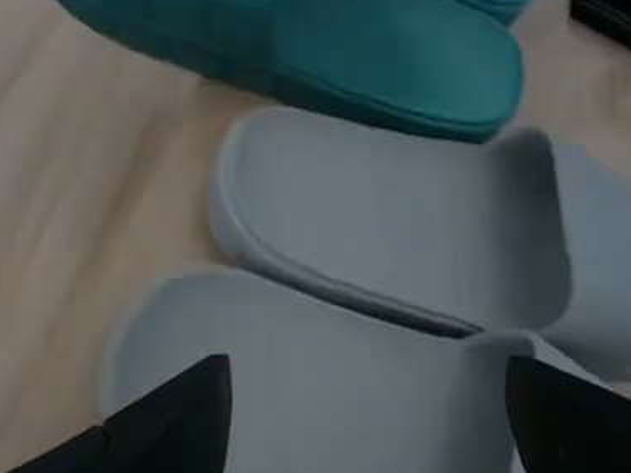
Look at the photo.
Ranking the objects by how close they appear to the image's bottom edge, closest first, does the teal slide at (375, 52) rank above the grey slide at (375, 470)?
No.
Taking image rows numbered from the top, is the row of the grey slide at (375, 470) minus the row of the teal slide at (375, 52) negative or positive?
Positive.
